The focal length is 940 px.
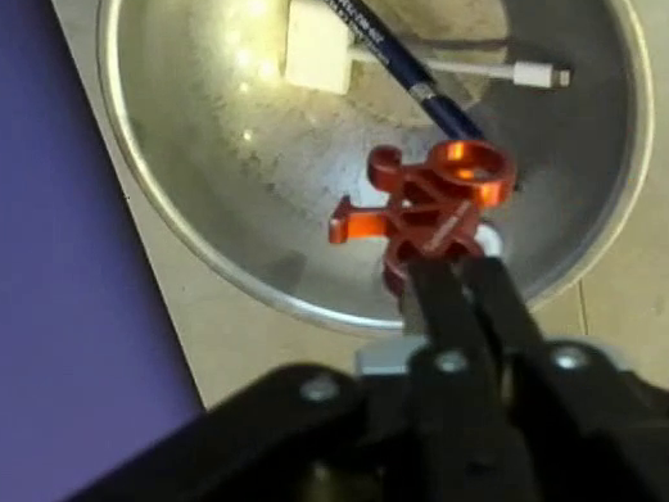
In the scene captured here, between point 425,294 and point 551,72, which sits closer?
point 425,294

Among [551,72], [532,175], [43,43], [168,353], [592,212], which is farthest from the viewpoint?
[168,353]

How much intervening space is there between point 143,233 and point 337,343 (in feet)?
0.421

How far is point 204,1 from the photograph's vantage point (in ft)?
1.302

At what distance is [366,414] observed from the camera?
124mm

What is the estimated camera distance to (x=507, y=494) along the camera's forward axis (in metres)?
0.095

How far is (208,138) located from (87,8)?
91 mm

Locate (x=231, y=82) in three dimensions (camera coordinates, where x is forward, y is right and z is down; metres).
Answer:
(0.424, -0.047, -0.077)

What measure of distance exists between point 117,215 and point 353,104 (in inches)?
7.00

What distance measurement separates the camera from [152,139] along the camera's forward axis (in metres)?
0.409

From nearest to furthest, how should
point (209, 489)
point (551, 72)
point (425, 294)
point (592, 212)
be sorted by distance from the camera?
point (209, 489) < point (425, 294) < point (592, 212) < point (551, 72)

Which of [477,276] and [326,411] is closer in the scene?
[326,411]

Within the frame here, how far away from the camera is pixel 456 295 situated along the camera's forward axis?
0.152 meters

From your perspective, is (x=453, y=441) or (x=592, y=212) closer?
(x=453, y=441)

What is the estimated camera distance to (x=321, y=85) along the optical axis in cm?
41.9

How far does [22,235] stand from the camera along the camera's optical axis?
469 millimetres

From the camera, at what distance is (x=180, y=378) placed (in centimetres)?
59.6

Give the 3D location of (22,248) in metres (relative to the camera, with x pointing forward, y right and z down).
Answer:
(0.469, -0.158, -0.001)

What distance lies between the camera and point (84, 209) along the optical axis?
0.510 meters

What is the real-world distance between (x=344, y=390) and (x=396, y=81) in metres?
0.308

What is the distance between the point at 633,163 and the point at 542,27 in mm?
84

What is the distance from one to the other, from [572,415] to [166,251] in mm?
444

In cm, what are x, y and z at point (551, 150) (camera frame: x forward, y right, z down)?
(38.9, 8.8, -4.1)
